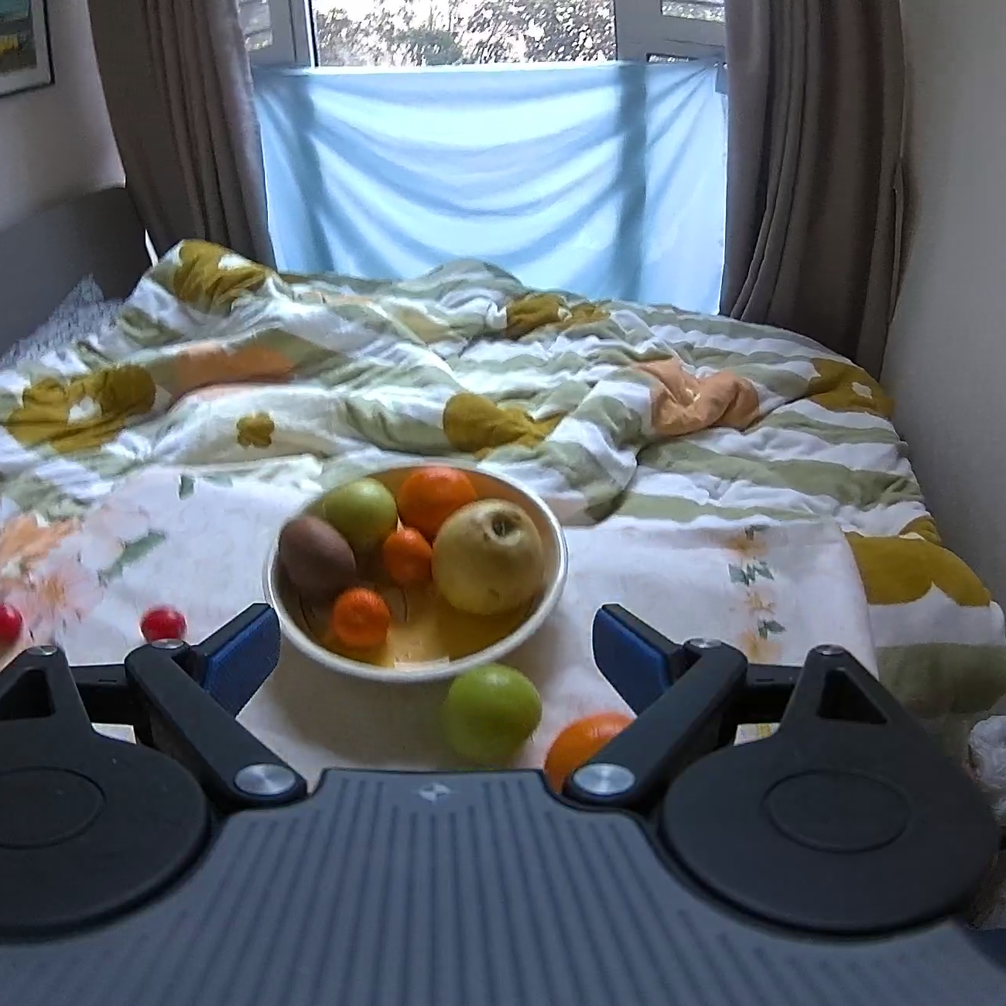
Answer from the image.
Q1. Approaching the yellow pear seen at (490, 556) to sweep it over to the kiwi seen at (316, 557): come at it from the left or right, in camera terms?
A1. right

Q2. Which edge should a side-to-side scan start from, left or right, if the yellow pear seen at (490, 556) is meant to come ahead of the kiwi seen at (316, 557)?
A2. right

